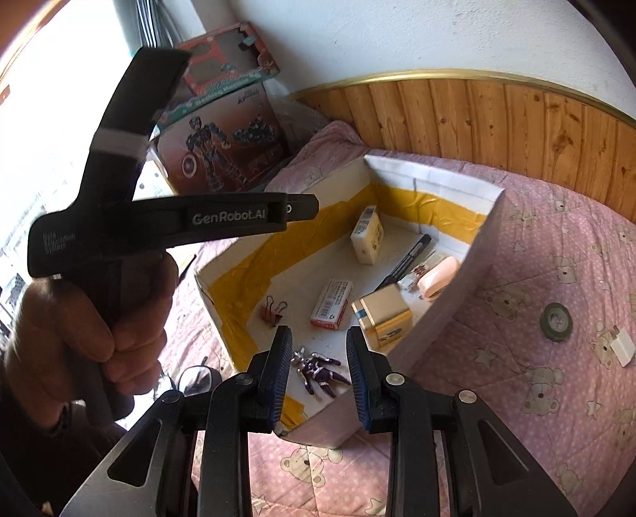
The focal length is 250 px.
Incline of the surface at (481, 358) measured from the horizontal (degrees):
0 deg
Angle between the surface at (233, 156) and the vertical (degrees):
1 deg
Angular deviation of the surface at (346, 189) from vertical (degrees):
2 deg
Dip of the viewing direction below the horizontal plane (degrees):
40 deg
